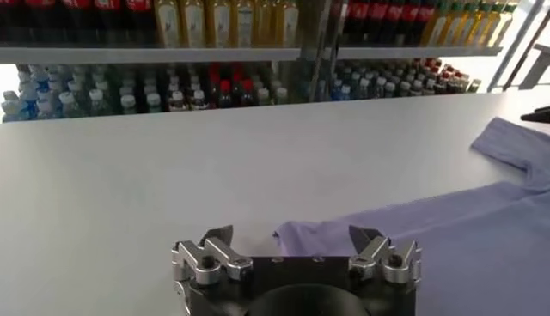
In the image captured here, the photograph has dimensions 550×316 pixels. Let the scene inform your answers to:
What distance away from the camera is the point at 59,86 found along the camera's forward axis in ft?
2.804

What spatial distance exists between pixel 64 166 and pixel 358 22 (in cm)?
97.1

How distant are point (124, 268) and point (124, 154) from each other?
14.4 centimetres

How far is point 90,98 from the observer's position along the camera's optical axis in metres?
0.836

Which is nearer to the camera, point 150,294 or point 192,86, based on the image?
point 150,294

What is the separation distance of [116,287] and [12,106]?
2.896ft

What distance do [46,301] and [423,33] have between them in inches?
51.27

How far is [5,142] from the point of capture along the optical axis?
0.998 feet

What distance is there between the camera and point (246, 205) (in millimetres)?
274

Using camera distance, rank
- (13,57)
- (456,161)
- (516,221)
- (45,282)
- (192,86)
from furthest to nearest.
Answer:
(192,86) → (13,57) → (456,161) → (516,221) → (45,282)

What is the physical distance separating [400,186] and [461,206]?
0.216 feet

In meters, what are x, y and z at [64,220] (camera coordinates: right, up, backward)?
(-0.182, -0.051, -0.238)

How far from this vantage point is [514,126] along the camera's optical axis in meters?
0.474

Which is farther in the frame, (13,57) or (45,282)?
(13,57)

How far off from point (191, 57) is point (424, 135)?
26.37 inches

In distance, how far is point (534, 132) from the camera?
1.530 ft

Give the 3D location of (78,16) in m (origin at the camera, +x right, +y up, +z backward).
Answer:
(-0.495, 0.357, -0.693)

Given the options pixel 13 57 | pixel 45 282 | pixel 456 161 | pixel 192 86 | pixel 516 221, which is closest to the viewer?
pixel 45 282

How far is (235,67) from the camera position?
103.0cm

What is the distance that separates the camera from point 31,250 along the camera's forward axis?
214mm

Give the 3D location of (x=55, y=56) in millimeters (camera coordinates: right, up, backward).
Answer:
(-559, 262, -701)

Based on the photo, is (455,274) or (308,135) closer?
(455,274)

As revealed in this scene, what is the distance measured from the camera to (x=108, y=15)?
2.339 feet
